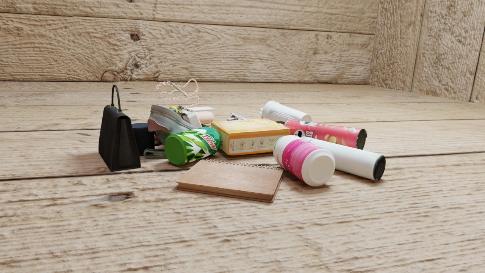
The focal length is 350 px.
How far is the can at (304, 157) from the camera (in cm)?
83.8
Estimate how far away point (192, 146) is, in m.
0.888
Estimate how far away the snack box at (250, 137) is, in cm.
103.4
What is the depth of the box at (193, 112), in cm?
114.6
